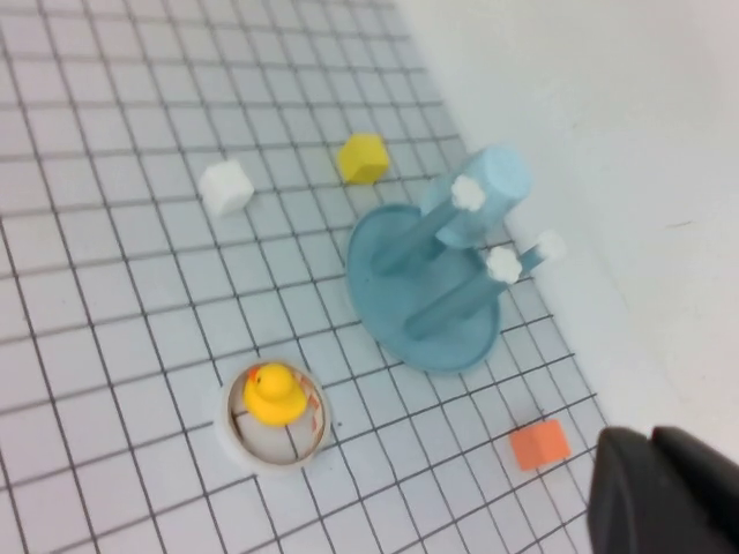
Always grabbing the leftmost remaining item in view, which of the yellow cube at <363, 161> or the orange cube at <539, 444> gets picked second?
The orange cube.

If the image is revealed gradually from the bottom up, which of the yellow duck or the yellow cube at <363, 161> appears first?
The yellow duck.

Is a leftward move in the image the correct choice for getting from the yellow duck to the orange cube at <539, 444>?
No.

Pushing a blind up over this picture from the bottom, which disappears first: the orange cube at <539, 444> or the yellow cube at <363, 161>?
The orange cube.

